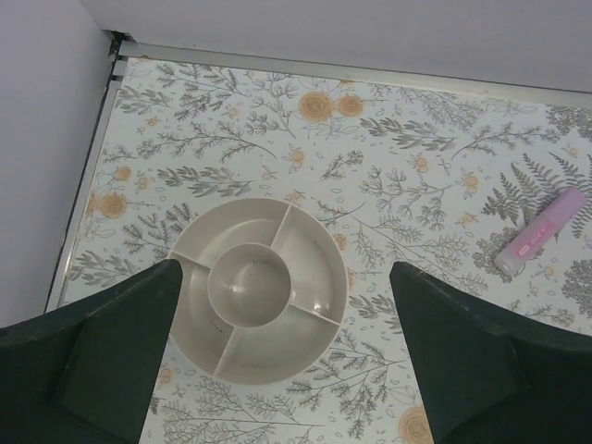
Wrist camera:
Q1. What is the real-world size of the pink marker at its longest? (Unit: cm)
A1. 12.0

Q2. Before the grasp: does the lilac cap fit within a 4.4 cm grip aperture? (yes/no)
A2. Yes

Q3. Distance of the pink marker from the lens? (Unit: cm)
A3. 36.6

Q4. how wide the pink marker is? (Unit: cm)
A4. 2.3

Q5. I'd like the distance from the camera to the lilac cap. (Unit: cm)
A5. 37.5

